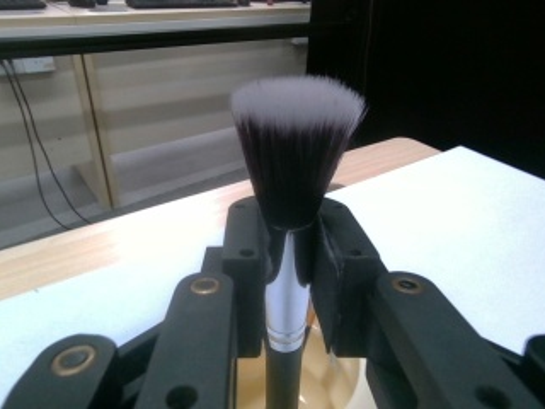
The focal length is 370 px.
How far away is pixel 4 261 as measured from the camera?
333 mm

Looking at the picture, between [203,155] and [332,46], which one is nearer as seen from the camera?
[332,46]

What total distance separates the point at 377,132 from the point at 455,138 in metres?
0.35

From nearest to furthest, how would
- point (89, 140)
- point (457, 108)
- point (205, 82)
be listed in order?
point (457, 108)
point (89, 140)
point (205, 82)

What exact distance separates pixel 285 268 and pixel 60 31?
1.19 metres

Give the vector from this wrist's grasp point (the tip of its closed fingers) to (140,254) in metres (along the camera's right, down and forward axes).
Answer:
(-0.134, 0.043, 0.243)

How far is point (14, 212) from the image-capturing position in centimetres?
132.6

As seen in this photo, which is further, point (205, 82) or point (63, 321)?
point (205, 82)

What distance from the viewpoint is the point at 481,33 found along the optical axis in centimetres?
103.1

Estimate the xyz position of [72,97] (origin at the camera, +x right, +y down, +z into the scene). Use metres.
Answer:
(-0.672, -0.358, 1.190)

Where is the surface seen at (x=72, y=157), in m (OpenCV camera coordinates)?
(-0.718, -0.168, 1.274)

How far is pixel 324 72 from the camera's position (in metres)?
1.36

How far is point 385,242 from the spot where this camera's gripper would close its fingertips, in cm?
28.4

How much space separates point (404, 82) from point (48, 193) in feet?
4.47

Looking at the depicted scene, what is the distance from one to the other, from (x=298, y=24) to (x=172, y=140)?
0.68 metres

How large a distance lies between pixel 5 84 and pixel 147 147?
0.52 meters

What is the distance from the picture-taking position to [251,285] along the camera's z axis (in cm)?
7.5

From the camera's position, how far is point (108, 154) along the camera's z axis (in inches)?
53.75

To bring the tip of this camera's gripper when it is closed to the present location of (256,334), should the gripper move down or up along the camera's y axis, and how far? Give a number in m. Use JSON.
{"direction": "down", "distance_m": 0.022}

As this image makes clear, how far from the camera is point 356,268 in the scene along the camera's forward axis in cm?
7.4

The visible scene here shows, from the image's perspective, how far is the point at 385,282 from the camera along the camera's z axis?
0.07 metres

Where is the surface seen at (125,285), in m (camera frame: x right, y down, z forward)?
(-0.121, 0.067, 0.296)

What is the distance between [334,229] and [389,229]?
328mm

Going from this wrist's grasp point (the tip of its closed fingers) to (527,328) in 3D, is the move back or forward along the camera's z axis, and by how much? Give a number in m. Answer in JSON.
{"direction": "forward", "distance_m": 0.185}

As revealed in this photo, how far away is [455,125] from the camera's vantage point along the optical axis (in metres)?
1.17

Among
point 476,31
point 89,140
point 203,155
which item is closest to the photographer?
point 476,31

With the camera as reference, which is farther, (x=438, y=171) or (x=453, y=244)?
(x=438, y=171)
